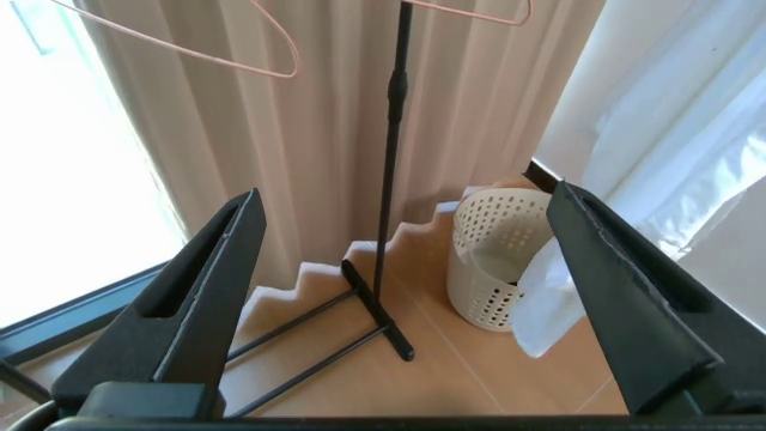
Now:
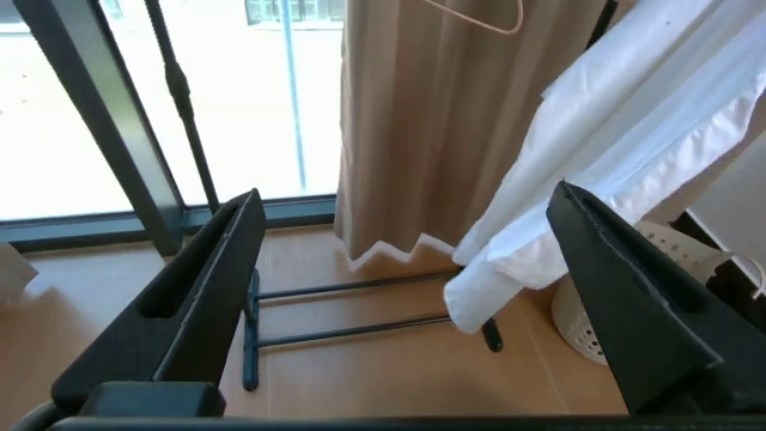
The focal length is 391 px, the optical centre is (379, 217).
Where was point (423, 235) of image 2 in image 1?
[303, 264]
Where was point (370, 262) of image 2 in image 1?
[254, 314]
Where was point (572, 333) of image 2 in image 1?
[474, 311]
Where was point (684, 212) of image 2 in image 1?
[531, 162]
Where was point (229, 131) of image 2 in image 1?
[18, 227]
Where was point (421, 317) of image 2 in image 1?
[327, 354]
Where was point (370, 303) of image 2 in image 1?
[268, 359]
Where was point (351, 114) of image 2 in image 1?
[162, 179]
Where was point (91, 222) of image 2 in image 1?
out of view
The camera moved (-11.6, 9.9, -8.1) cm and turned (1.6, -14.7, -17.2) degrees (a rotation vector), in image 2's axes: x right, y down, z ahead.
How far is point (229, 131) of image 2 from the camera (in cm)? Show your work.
Match in image 1: (18, 227)
Lens distortion: small
Corrected for the turn = (18, 227) rotated by (-1.6, 14.7, 17.2) degrees = (179, 159)
Disparity in x = 179 - 229 = -50 px
Pixels from centre = 179 - 379 = -200 px
Depth = (focal length · move right - pixels from centre · move ahead) / disparity = (391 · (-11.6) - (-200) · (-8.1)) / (-50) = (-4535.6 - 1620) / (-50) = -6155.6 / (-50) = 123.1 cm
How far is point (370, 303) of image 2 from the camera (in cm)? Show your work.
Match in image 1: (268, 359)
Lens distortion: small
Corrected for the turn = (268, 359) rotated by (-1.6, 14.7, 17.2) degrees = (333, 341)
Disparity in y = 341 - 303 = 38 px
Pixels from centre = 341 - 217 = 124 px
Depth = (focal length · move down - pixels from centre · move ahead) / disparity = (391 · 9.9 - 124 · (-8.1)) / 38 = (3870.9 - (-1004.4)) / 38 = 4875.3 / 38 = 128.3 cm
